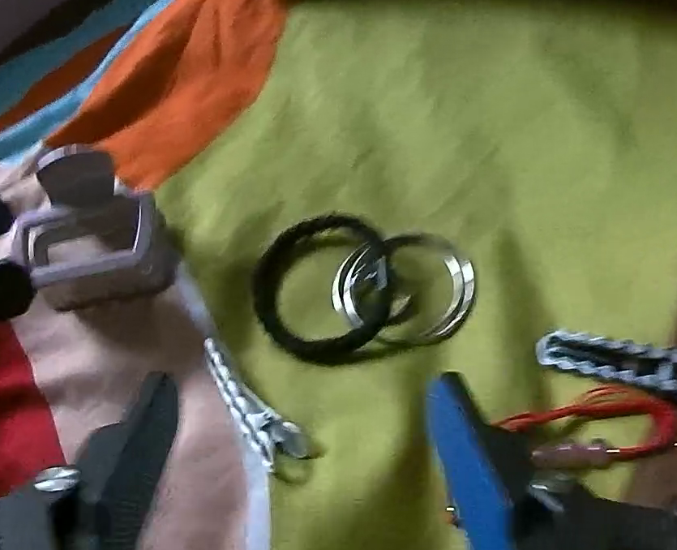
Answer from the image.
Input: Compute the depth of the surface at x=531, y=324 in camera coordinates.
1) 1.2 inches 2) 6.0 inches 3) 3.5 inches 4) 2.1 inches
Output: 2)
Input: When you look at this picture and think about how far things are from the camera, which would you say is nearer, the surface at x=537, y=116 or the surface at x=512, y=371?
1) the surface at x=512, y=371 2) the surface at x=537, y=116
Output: 1)
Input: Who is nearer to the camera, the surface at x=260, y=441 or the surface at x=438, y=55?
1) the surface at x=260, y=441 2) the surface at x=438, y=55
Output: 1)
